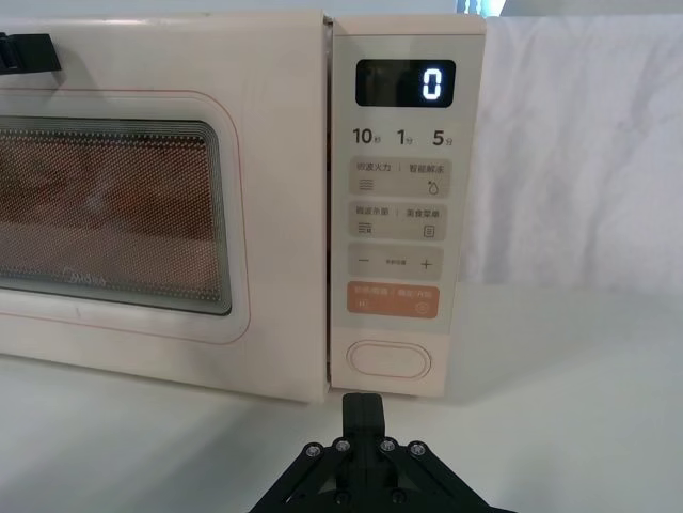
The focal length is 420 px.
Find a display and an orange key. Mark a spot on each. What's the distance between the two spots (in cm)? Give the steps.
Display: pixel (406, 81), depth: about 22.6 cm
Orange key: pixel (395, 300), depth: about 27.4 cm
Offset in the image plane: about 12.2 cm
Depth offset = 27.4 - 22.6 = 4.8 cm
Straight-line distance = sqrt(offset in the image plane^2 + depth offset^2) = sqrt(12.2^2 + 4.8^2) = 13.1 cm
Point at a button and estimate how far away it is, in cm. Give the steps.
Position in the image: (390, 360)
Opposite edges: (346, 356), (430, 363)
Apparent size = sqrt((430 - 346)^2 + (363 - 356)^2) = 84 px
Physical size: about 5.8 cm
Depth = focal length * physical size / apparent size = 420 * 5.8 / 84 = 29.0 cm
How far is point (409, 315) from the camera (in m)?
0.276
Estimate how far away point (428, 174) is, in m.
0.241
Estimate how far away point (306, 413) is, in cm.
30.1
